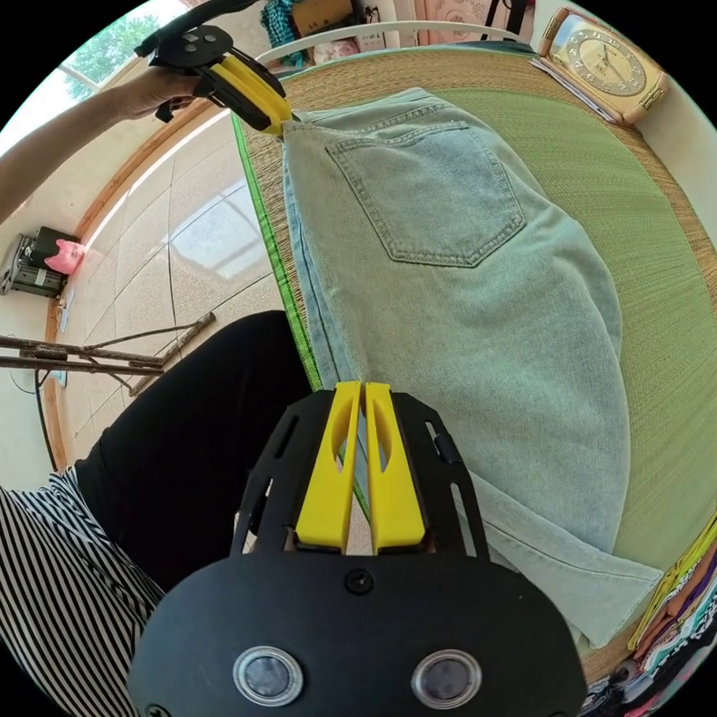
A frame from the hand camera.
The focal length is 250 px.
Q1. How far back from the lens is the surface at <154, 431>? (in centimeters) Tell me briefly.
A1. In camera coordinates, the surface at <154, 431> has a depth of 16.5 cm.

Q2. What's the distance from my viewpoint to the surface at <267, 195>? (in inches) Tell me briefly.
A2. Looking through the camera, the surface at <267, 195> is about 10.5 in away.

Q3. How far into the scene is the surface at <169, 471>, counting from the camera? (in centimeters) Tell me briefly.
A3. The estimated depth of the surface at <169, 471> from the camera is 15.8 cm.

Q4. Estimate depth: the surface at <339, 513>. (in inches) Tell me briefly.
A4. The surface at <339, 513> lies at roughly 2.4 in from the camera.

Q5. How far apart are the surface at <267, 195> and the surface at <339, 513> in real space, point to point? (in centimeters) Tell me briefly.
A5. Measured in 3D, the distance from the surface at <267, 195> to the surface at <339, 513> is 34.0 cm.

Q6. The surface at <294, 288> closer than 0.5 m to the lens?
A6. Yes.

